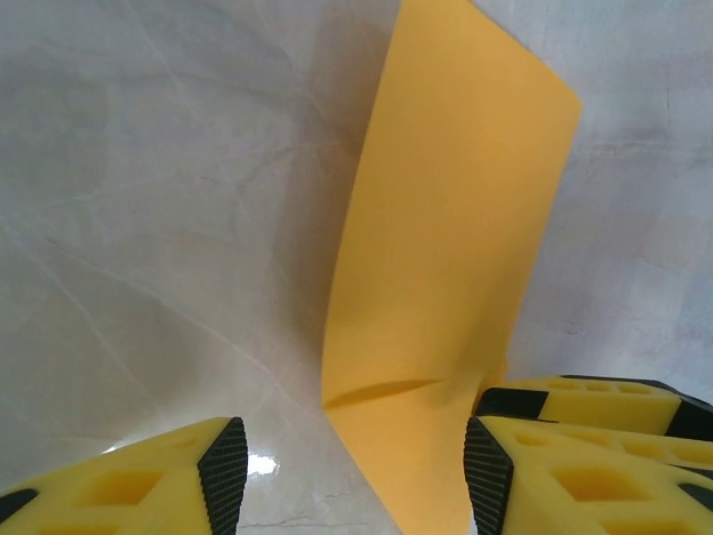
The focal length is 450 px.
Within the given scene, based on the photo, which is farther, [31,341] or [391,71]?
[391,71]

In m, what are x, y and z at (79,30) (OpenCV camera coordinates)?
(-0.047, -0.040, 0.075)

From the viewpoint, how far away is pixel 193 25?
0.085 m

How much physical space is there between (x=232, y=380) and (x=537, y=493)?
7.2 centimetres

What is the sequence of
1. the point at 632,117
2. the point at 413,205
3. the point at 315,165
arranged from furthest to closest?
the point at 632,117 > the point at 413,205 > the point at 315,165

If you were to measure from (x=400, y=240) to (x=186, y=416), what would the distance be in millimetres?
71

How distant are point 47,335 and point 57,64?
4.8cm

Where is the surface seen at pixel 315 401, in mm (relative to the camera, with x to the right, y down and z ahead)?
(-11, 37, 124)

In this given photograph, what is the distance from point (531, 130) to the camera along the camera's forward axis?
0.150 m

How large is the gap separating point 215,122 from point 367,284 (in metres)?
0.058

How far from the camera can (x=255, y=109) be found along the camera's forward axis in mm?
96

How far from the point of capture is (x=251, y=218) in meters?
0.101

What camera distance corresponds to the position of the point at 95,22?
2.99 inches

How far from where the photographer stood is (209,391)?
105mm

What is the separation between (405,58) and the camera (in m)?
0.115

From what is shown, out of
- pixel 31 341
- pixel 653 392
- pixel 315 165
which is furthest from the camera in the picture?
pixel 653 392

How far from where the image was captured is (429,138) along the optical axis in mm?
125

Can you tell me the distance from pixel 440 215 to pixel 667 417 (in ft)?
0.329

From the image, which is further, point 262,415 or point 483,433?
point 262,415

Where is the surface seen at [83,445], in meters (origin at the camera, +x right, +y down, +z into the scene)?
(-0.056, 0.037, 0.091)

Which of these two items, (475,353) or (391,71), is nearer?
(391,71)

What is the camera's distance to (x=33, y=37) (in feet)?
0.236

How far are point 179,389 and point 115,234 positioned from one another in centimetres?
3.7
